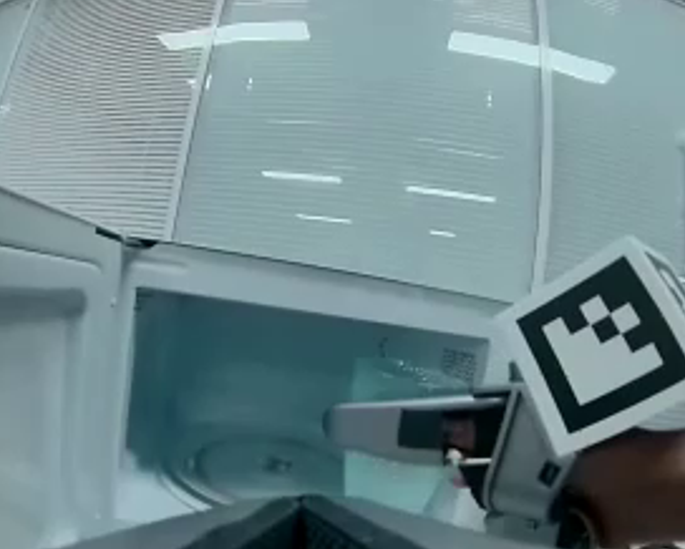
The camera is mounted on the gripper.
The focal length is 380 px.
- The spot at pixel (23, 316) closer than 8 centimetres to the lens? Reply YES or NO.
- NO
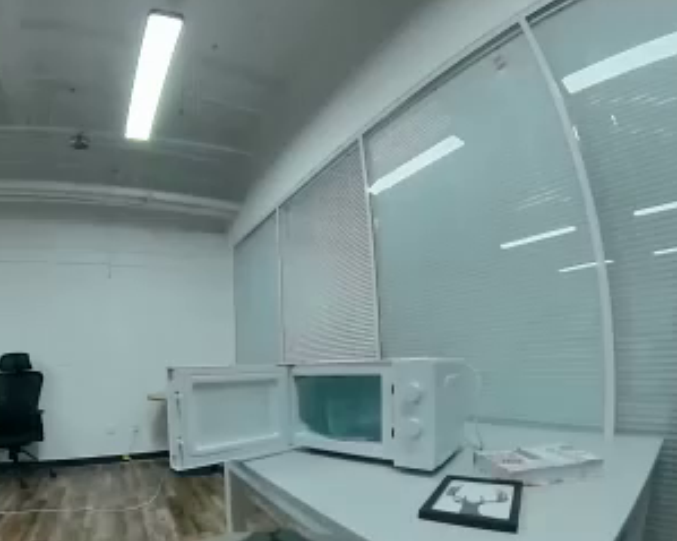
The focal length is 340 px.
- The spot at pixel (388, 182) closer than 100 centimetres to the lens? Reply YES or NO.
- NO
